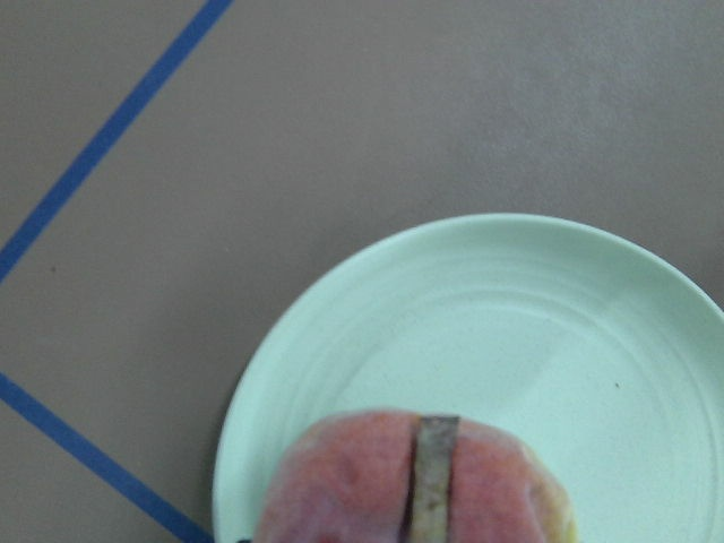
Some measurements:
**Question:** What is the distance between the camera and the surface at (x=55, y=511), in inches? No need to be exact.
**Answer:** 9 inches

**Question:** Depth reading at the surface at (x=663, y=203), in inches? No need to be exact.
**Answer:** 9 inches

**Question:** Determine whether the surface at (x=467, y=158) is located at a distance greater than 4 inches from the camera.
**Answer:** Yes

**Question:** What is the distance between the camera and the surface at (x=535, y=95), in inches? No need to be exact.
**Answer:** 10 inches

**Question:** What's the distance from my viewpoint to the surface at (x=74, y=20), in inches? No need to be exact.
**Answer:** 10 inches

